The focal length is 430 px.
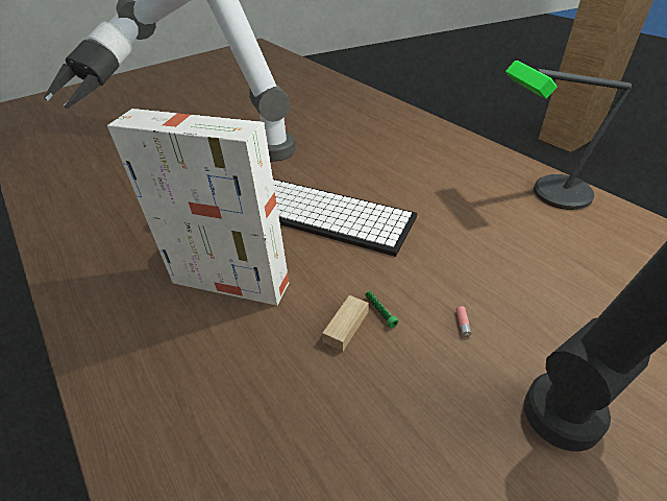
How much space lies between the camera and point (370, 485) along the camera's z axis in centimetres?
50.9

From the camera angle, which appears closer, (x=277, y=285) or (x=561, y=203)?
(x=277, y=285)

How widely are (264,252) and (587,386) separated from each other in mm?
439

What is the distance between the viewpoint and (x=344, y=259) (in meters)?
0.80

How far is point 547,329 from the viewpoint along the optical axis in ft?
2.18

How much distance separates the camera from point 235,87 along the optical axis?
144.6cm

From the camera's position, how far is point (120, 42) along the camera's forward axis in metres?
0.90

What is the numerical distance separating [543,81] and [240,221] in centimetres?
51.6

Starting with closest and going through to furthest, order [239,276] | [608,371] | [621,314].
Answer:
[621,314] → [608,371] → [239,276]

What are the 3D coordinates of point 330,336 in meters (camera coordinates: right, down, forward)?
(-0.004, 0.128, 0.643)

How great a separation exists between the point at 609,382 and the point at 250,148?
47.1cm

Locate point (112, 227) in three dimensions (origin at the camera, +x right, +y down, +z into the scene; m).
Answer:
(-0.463, -0.049, 0.902)

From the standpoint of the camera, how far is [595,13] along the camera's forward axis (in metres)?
2.08

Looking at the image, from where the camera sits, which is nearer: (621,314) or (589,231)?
(621,314)

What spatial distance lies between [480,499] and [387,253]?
421mm

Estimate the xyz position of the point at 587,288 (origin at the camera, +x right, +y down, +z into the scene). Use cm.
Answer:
(42.6, 6.4, 72.4)

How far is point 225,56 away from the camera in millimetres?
1680

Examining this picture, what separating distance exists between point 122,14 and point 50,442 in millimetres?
1243

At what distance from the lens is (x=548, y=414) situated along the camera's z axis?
529mm

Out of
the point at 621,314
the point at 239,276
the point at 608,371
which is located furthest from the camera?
the point at 239,276

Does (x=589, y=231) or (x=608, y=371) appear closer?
(x=608, y=371)

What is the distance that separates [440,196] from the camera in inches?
36.82

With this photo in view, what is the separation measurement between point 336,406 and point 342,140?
749 mm
